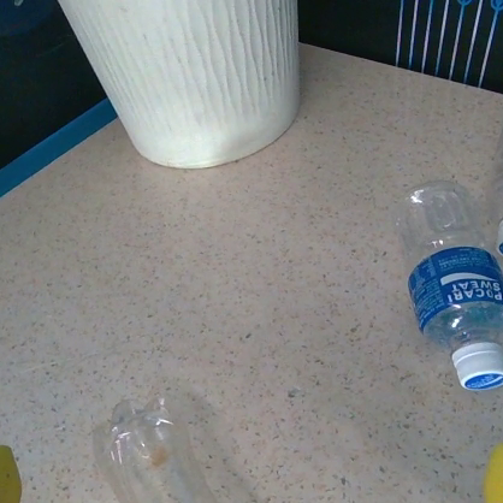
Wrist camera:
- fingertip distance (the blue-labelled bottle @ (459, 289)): 262 mm
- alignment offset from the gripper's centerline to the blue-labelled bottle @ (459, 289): right: 141 mm / down: 62 mm
